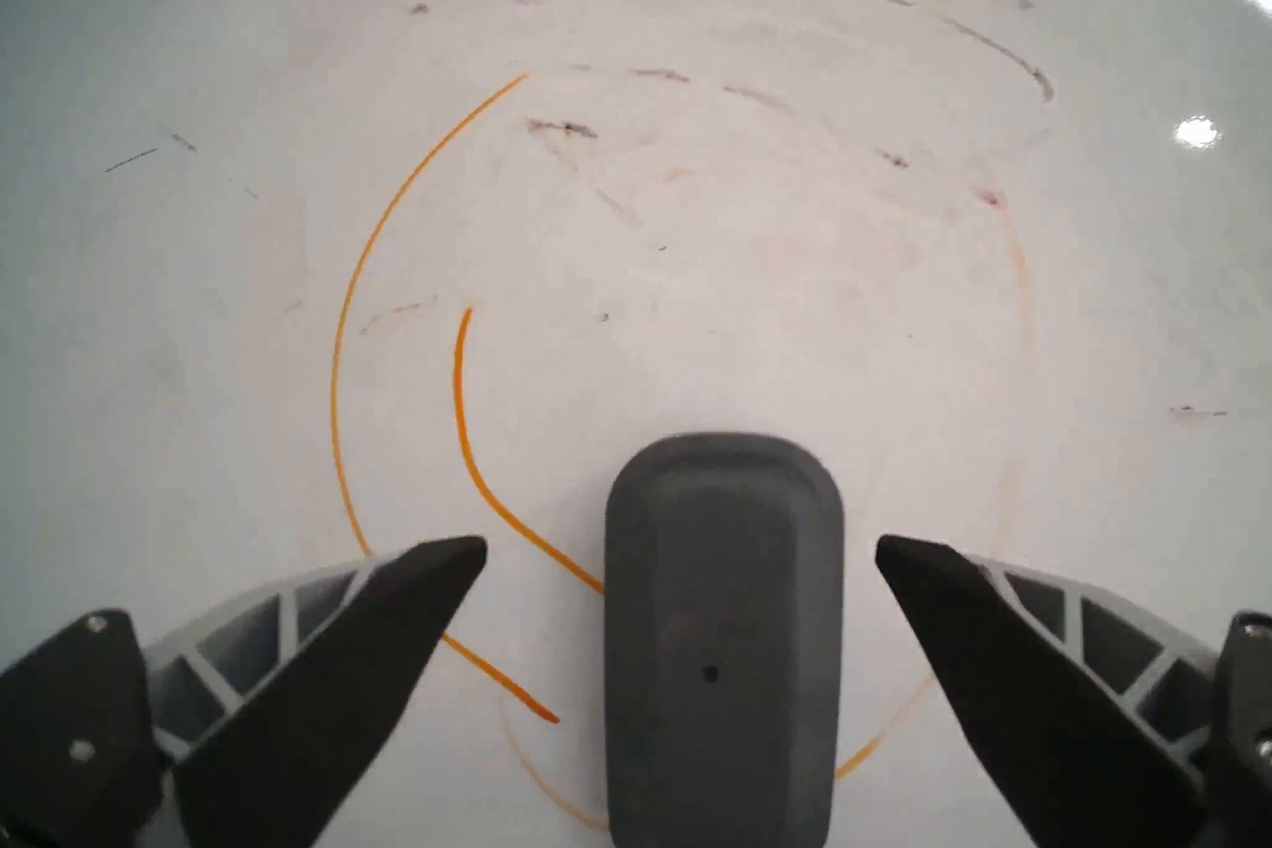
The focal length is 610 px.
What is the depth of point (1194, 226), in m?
0.162
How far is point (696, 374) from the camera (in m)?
0.170
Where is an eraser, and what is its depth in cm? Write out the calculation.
Pixel: (724, 659)
Opposite edges: (604, 660), (841, 663)
Apparent span = √((841 − 604)² + (663 − 660)²) = 237 px
Real span ≈ 6.0 cm
Distance = focal length × real span / apparent span = 610 × 6.0 / 237 = 15.4 cm
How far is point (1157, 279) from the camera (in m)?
0.163
